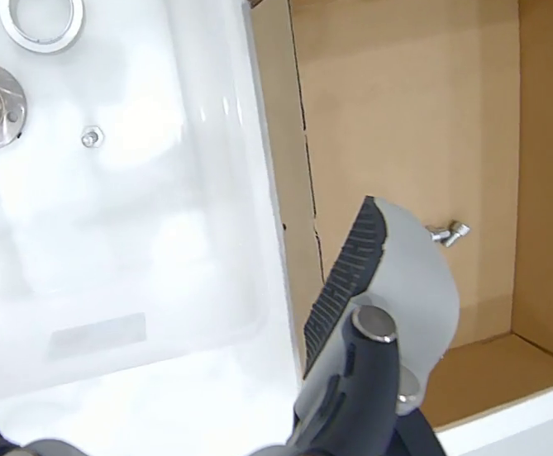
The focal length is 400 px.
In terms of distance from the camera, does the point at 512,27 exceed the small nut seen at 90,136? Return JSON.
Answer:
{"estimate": true}
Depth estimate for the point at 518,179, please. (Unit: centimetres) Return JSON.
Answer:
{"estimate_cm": 36.8}
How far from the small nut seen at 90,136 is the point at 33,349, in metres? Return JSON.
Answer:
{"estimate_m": 0.170}
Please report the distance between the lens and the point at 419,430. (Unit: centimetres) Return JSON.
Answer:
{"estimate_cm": 9.0}
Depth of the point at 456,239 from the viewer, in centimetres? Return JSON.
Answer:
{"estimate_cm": 35.7}
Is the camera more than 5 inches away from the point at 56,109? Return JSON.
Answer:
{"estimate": true}
